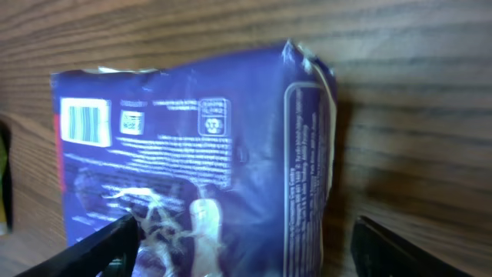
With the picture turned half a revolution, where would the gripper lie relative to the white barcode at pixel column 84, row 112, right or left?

Left.

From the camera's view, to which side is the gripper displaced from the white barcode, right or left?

Right.

